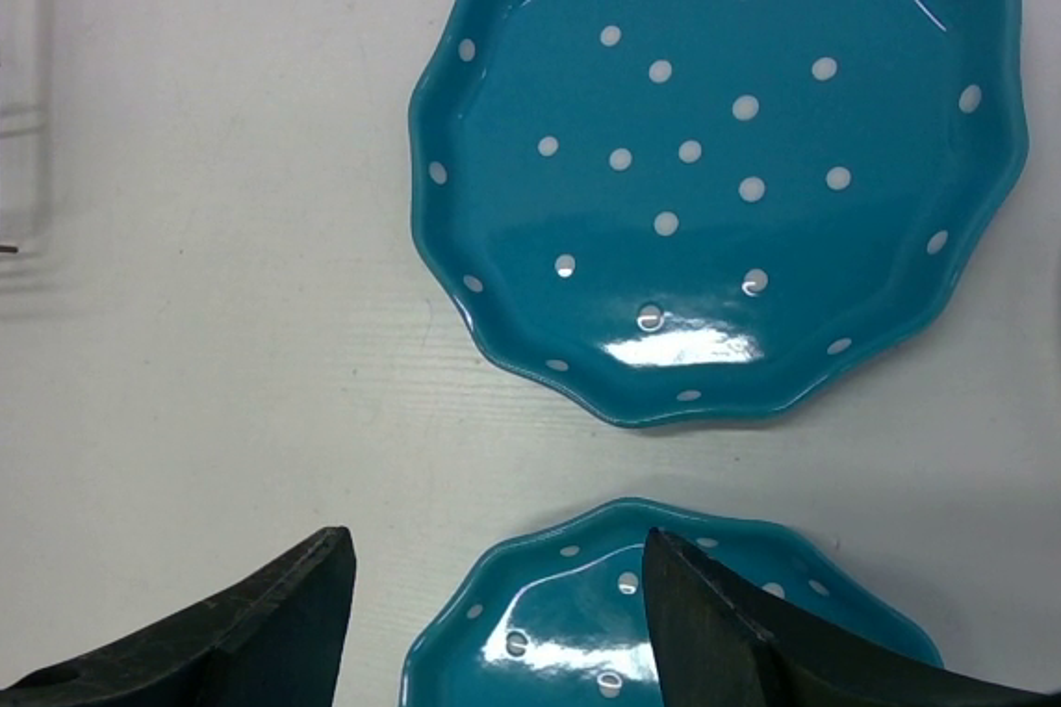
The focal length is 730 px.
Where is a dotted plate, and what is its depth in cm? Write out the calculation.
Location: (689, 208)
Opposite edges: (414, 213), (993, 213)
Size in pixels = 993 − 414 = 579 px
True size ≈ 18.4 cm
Depth = focal length × true size ÷ size in pixels = 730 × 18.4 ÷ 579 = 23.2 cm
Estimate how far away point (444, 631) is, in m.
0.27
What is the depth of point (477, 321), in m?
0.26
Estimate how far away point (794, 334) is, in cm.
23.9
